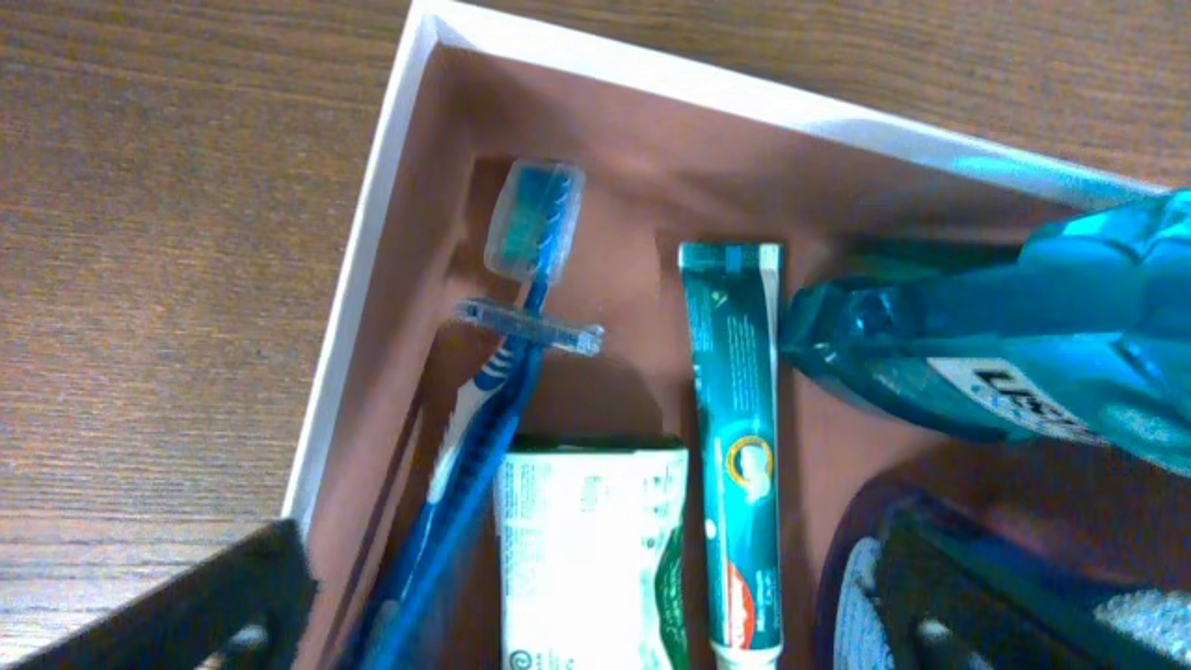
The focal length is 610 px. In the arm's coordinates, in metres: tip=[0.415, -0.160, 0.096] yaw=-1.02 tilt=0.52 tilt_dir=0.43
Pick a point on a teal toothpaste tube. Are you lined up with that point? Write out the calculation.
Teal toothpaste tube: at (730, 270)
Where the gripper would land: (575, 475)
Gap right in the image ≈ 0.049 m
Gap up in the image ≈ 0.061 m
Image right, in the arm's axes = (cos(yaw), sin(yaw)) = (cos(-1.02), sin(-1.02)) = (0.523, -0.852)
Image up, in the arm's axes = (-sin(yaw), cos(yaw)) = (0.852, 0.523)
Move = gap right × image right + gap up × image up = 0.049 × (0.523, -0.852) + 0.061 × (0.852, 0.523) = (0.078, -0.010) m
Goal = tip + move = (0.415, -0.160) + (0.078, -0.010) = (0.493, -0.170) m
Distance to move = √(0.078² + (-0.010)²) = 0.079 m
Lined up (within 0.02 m)? 0.079 ≥ 0.02, so no
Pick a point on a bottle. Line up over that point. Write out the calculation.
Bottle: at (1031, 347)
Where the gripper would land: (575, 475)
Gap right in the image ≈ 0.070 m
Gap up in the image ≈ 0.033 m
Image right, in the arm's axes = (cos(yaw), sin(yaw)) = (cos(-1.02), sin(-1.02)) = (0.523, -0.852)
Image up, in the arm's axes = (-sin(yaw), cos(yaw)) = (0.852, 0.523)
Move = gap right × image right + gap up × image up = 0.070 × (0.523, -0.852) + 0.033 × (0.852, 0.523) = (0.065, -0.042) m
Goal = tip + move = (0.415, -0.160) + (0.065, -0.042) = (0.480, -0.202) m
Distance to move = √(0.065² + (-0.042)²) = 0.077 m
Lined up before the move (within 0.02 m)? 0.077 ≥ 0.02, so no
